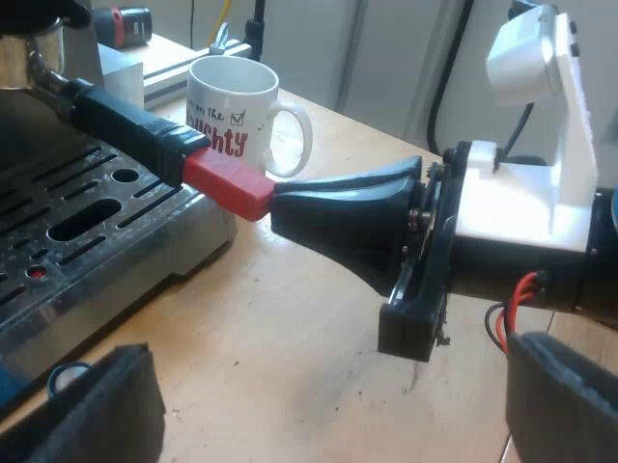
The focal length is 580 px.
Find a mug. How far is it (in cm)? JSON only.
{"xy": [235, 116], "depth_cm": 51.0}
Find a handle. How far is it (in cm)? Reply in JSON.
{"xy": [288, 106], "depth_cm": 52.4}
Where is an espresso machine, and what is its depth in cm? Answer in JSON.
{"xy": [98, 231], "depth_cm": 38.6}
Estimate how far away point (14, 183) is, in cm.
40.7
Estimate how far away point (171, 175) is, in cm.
31.1
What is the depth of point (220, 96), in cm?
49.8
